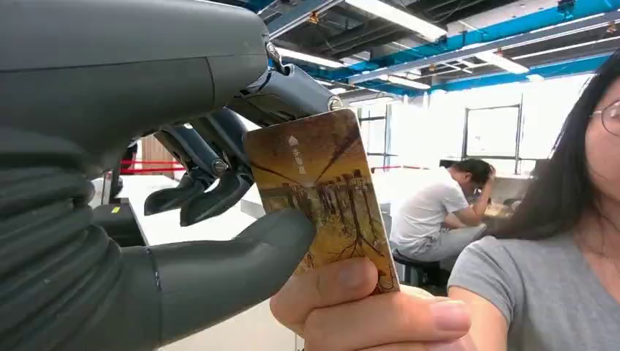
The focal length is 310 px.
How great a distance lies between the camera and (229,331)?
1.349ft

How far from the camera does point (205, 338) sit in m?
0.394

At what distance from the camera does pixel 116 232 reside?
2.241ft

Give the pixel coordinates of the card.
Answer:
(322, 201)
